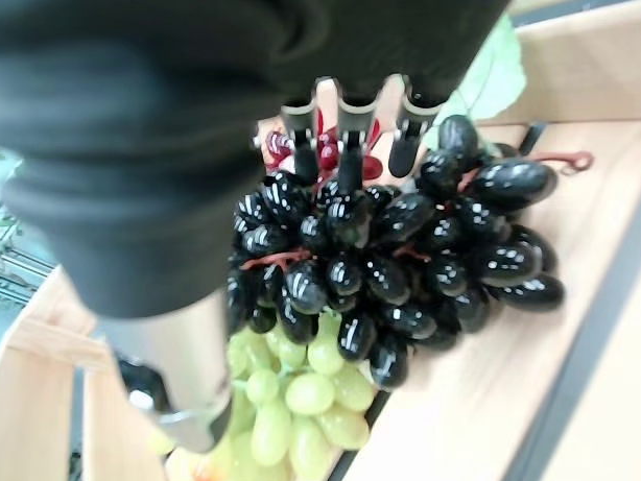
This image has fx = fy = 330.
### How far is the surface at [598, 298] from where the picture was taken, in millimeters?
158 millimeters

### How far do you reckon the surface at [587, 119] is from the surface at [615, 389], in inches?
6.2 inches

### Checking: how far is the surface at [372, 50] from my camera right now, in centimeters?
6.8 centimeters

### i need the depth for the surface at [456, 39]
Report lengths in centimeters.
7.2 centimeters

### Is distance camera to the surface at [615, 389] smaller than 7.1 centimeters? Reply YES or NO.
NO

